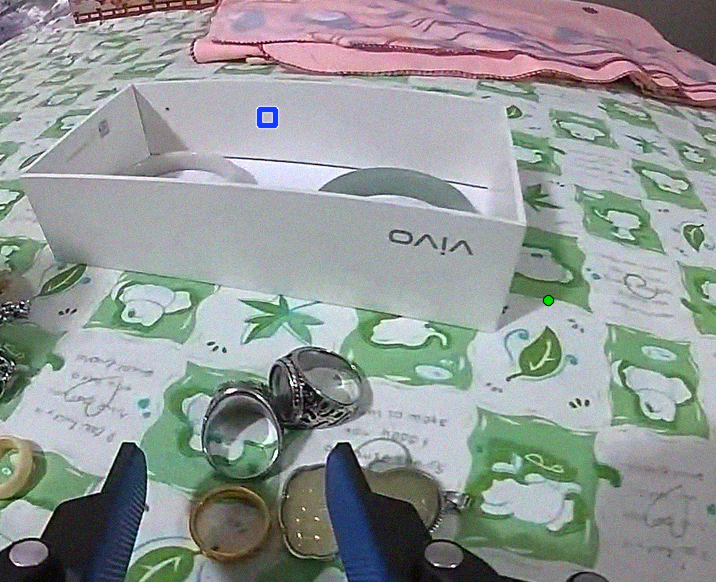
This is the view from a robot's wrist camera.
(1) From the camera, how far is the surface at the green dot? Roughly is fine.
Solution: 185 mm
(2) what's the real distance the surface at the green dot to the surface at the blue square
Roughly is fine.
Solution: 152 mm
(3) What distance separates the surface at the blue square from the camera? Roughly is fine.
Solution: 235 mm
